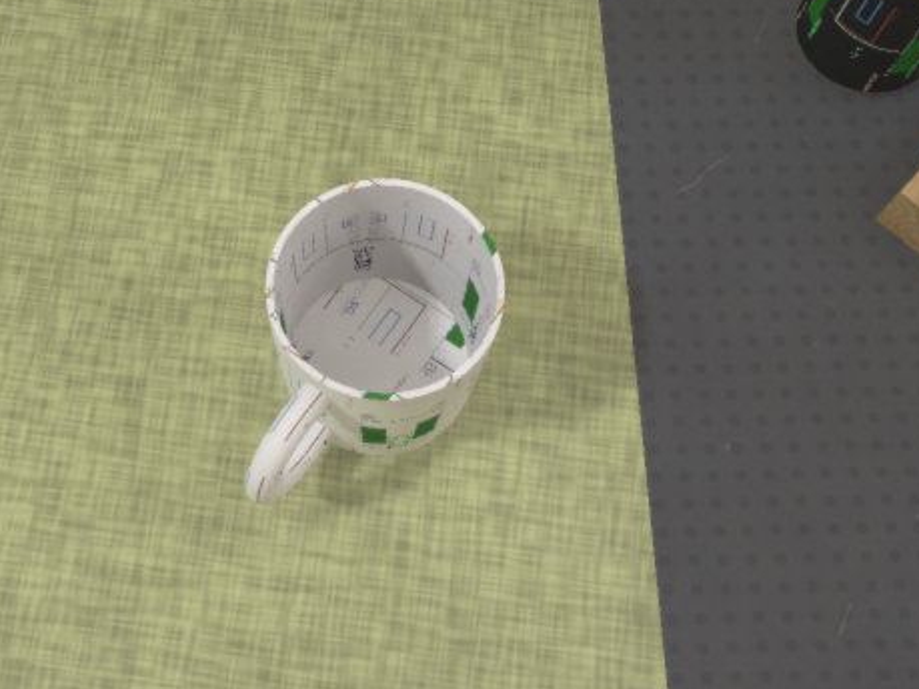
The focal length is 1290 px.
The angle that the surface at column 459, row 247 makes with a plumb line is 1 deg.
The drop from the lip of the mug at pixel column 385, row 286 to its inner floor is 0.067 metres.
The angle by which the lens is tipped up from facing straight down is 21 deg.
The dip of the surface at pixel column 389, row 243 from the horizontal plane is 88 deg.
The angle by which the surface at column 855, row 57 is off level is 90 deg.
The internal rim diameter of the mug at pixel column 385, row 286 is 0.067 metres.
